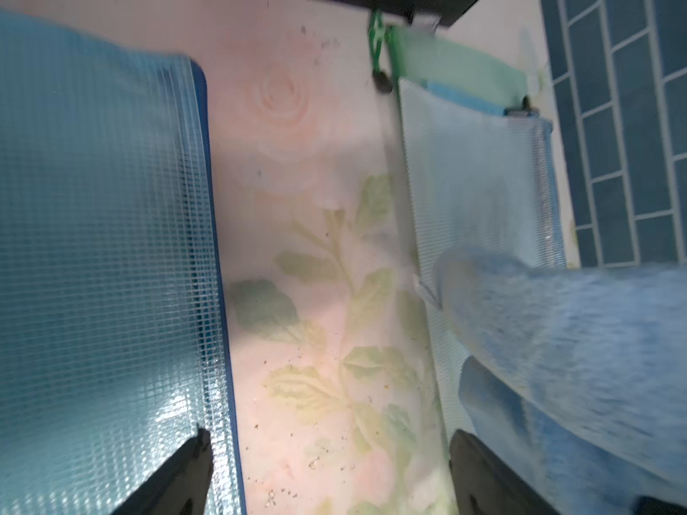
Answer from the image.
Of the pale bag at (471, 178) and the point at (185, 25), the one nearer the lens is the point at (185, 25).
